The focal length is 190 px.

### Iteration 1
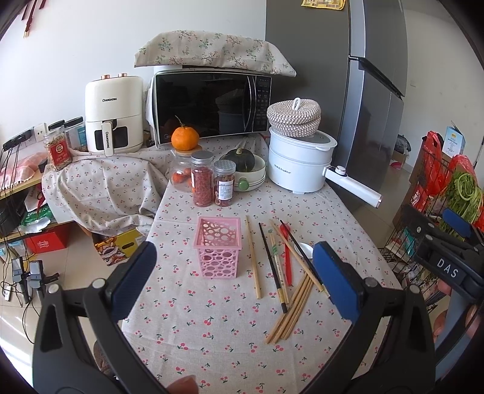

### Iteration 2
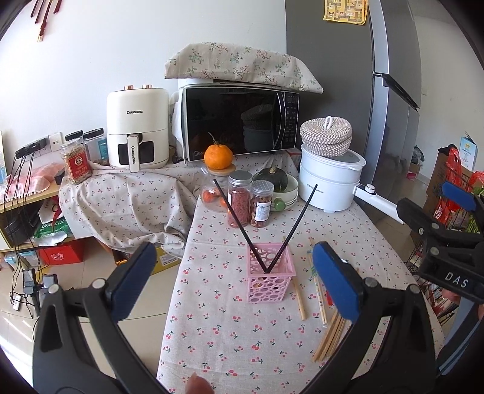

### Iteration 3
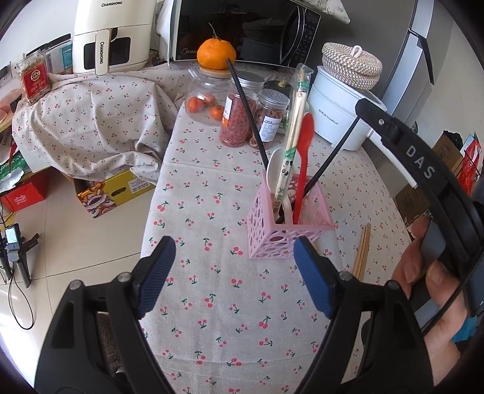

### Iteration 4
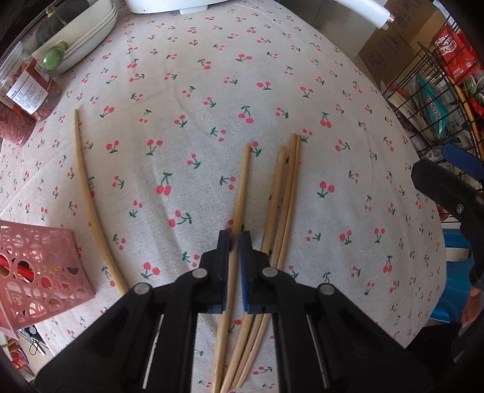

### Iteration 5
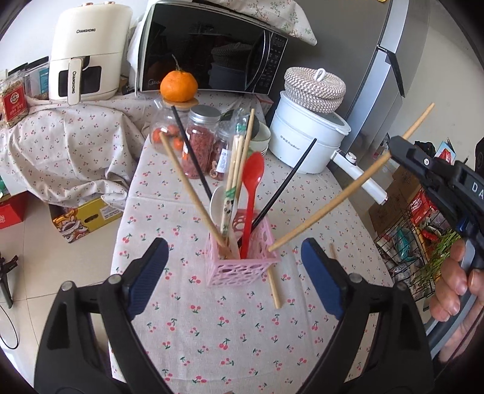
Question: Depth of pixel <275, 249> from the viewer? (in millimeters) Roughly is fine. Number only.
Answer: 206

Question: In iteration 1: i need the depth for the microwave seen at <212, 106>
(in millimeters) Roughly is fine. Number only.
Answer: 610

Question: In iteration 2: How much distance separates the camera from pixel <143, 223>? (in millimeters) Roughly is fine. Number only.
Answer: 602

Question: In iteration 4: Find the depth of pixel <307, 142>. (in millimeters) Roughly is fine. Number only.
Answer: 144

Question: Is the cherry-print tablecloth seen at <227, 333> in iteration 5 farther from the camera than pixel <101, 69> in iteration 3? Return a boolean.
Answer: false

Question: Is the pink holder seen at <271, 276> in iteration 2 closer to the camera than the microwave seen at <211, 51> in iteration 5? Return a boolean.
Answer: true

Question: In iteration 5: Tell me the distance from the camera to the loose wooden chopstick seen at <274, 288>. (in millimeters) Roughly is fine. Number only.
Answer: 262

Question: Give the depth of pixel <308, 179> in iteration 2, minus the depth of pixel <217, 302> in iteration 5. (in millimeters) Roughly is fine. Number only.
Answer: 331

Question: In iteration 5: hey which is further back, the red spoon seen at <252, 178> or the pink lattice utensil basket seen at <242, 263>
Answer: red spoon

